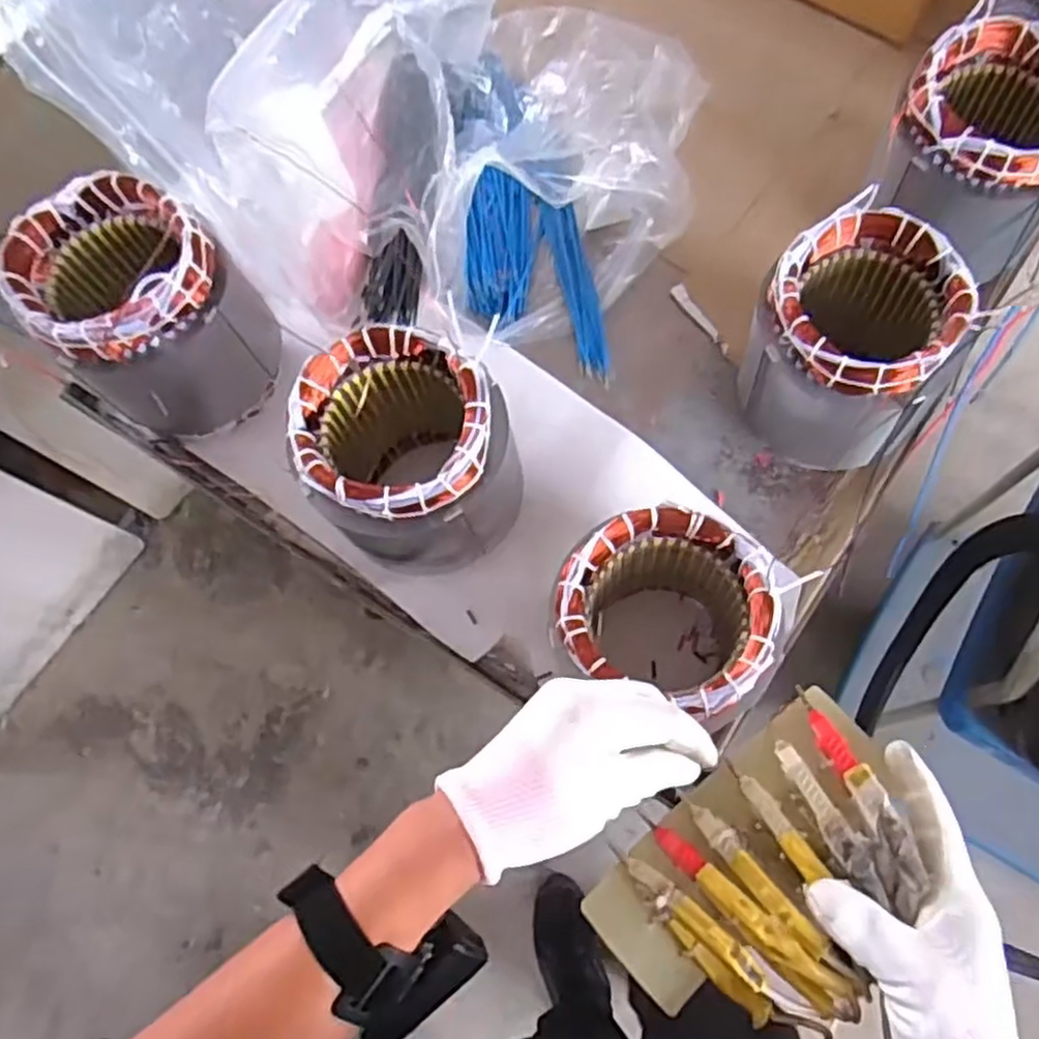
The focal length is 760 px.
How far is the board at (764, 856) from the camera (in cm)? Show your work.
Edge pixels: (637, 985), (882, 752)
Real size ≈ 17.3 cm
Apparent size = √((882 - 637)² + (985 - 752)²) = 338 px
Distance = focal length · real size / apparent size = 760 · 17.3 / 338 = 38.9 cm
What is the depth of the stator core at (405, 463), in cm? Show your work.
Edge pixels: (405, 326), (405, 568)
Real size ≈ 18.6 cm
Apparent size = 568 - 326 = 242 px
Distance = focal length · real size / apparent size = 760 · 18.6 / 242 = 58.4 cm
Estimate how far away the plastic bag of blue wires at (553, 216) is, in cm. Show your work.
Edge pixels: (589, 11), (589, 376)
Real size ≈ 33.0 cm
Apparent size = 376 - 11 = 365 px
Distance = focal length · real size / apparent size = 760 · 33.0 / 365 = 68.7 cm
